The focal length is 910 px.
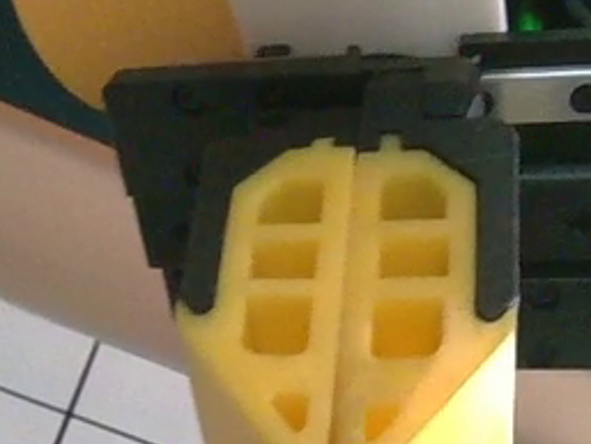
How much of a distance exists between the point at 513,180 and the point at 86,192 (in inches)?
23.88

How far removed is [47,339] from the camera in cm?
64.6

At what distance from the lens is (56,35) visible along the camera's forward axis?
67.3 cm

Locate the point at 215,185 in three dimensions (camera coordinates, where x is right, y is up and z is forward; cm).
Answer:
(-1.3, 0.6, 15.3)

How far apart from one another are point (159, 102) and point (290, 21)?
0.097 feet

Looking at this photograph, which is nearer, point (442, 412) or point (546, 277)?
point (442, 412)

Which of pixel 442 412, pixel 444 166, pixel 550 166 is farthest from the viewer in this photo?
pixel 550 166

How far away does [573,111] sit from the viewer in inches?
6.91

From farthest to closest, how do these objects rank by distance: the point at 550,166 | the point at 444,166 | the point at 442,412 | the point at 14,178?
the point at 14,178 → the point at 550,166 → the point at 444,166 → the point at 442,412

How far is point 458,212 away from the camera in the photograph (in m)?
0.140

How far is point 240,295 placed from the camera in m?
0.136

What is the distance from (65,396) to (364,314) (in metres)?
0.506

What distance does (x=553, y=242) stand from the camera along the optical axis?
0.182 m

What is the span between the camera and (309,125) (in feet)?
0.538

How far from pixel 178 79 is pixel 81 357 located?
504 mm

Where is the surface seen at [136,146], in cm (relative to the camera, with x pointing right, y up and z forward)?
(-3.1, 1.4, 18.1)

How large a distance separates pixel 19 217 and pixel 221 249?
616 mm

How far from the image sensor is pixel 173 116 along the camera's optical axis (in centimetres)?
17.7

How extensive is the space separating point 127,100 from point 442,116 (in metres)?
0.060

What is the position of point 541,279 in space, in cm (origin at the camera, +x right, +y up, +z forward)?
(5.0, -1.2, 18.3)

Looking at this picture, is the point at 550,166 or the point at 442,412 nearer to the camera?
the point at 442,412

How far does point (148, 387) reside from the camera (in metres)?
0.648
